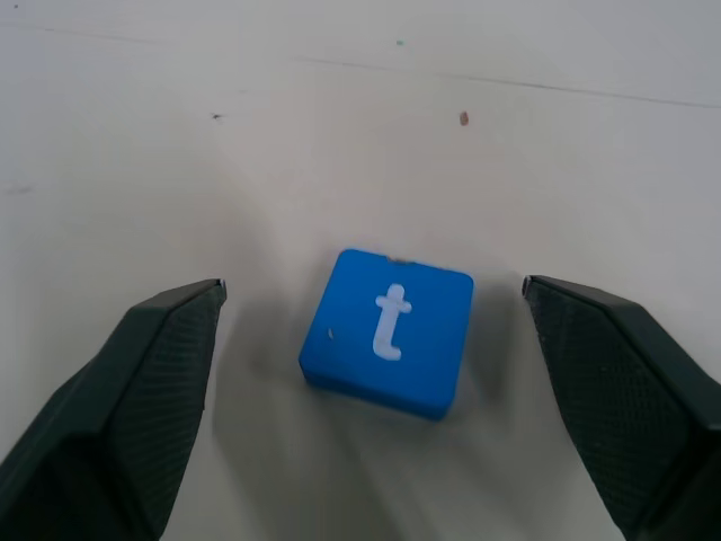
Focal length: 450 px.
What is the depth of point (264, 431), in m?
0.09
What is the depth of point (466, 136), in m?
0.14
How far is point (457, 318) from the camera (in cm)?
9.2
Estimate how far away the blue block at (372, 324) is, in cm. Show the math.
Real span ~ 3.0 cm
Edge pixels: (318, 309), (462, 350)
Span in pixels = sqrt((462 - 318)**2 + (350 - 309)**2) = 150 px
Depth = focal length * real span / span in pixels = 450 * 3.0 / 150 = 9.0 cm
